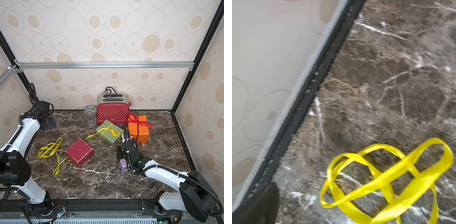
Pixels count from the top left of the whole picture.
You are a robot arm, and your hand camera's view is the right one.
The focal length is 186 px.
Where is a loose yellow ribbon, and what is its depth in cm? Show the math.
Position in the image: (383, 181)
Endpoints: (326, 171), (437, 201)
Apparent span = √((437 − 326)² + (201 − 171)²) = 115 px
Real span ≈ 16.8 cm
Distance = focal length × real span ÷ apparent span = 186 × 16.8 ÷ 115 = 27.2 cm
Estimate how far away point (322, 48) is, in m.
0.38
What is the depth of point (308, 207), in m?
0.29
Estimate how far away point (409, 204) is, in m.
0.25
